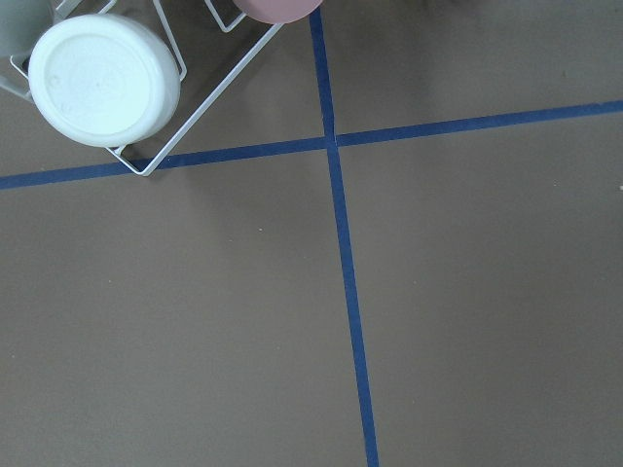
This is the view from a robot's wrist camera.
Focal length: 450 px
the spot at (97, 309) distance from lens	36 centimetres
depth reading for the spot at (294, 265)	37 centimetres
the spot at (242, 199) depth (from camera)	36 centimetres
